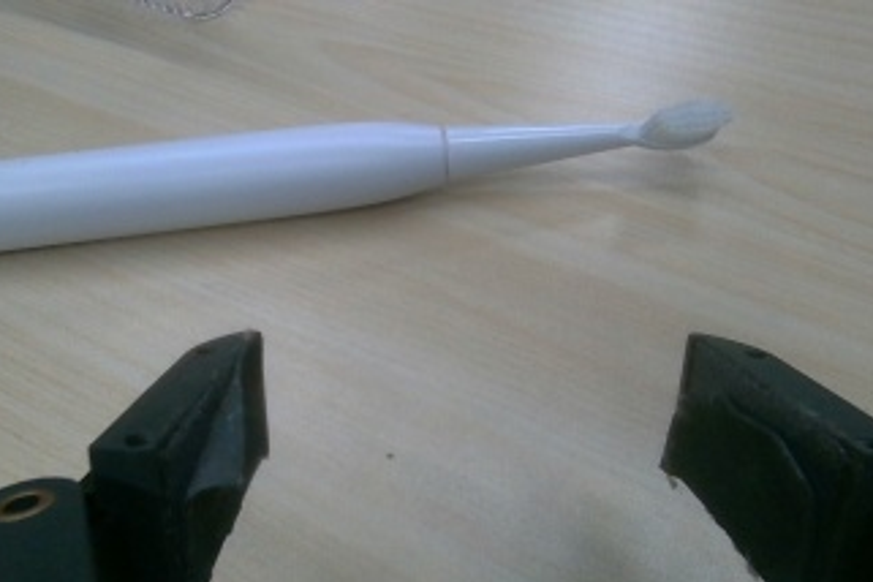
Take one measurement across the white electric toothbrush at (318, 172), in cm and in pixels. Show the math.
Actual span ≈ 2.4 cm
Endpoints: (313, 126), (322, 210)
Span in the image = sqrt((322 - 313)^2 + (210 - 126)^2) = 84 px
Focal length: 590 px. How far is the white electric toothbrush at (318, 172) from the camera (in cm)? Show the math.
Depth = focal length * actual span / span in the image = 590 * 2.4 / 84 = 16.9 cm
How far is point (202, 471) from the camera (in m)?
0.07
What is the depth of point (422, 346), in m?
0.15
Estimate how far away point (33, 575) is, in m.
0.05
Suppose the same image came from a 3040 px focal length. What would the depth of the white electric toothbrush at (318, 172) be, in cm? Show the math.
Depth = focal length * actual span / span in the image = 3040 * 2.4 / 84 = 86.9 cm
